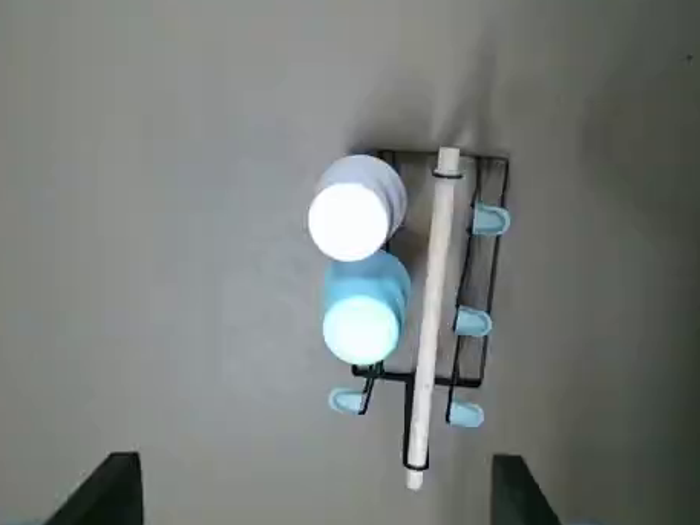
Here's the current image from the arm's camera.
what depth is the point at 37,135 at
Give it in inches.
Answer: About 23 inches.
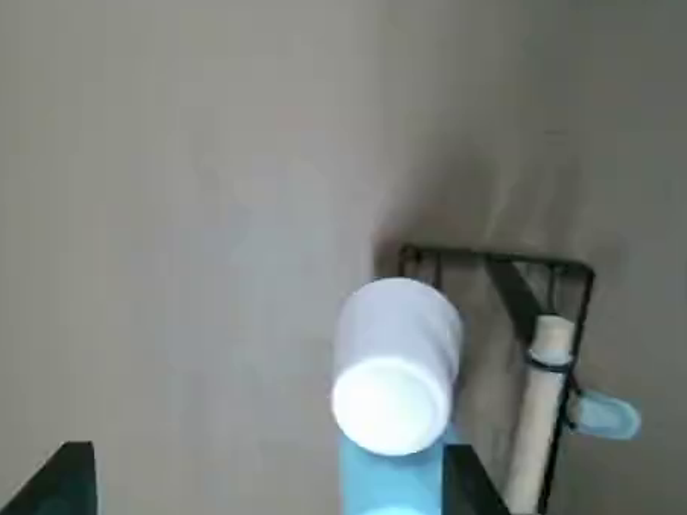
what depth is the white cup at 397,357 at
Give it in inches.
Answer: About 11 inches.
